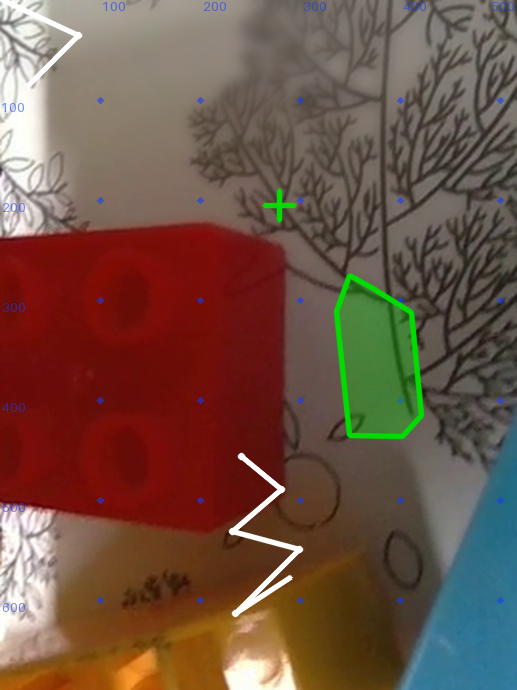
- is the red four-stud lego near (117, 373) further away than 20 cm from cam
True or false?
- false
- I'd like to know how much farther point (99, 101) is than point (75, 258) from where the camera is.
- 2.1 cm
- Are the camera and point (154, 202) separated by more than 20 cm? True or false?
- false
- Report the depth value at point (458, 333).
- 8.4 cm
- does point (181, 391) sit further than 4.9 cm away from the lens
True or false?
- true
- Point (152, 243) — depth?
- 7.9 cm
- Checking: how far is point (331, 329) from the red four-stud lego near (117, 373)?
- 2.6 cm
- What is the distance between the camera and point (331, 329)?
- 9.0 cm
